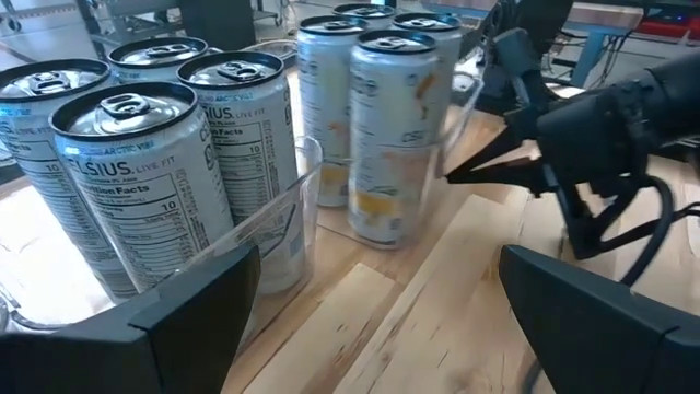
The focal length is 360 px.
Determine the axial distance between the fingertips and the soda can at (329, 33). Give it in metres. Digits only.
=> 0.160
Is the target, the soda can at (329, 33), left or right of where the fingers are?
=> left
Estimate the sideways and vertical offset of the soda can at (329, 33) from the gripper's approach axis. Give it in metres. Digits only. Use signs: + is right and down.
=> -0.026, -0.079
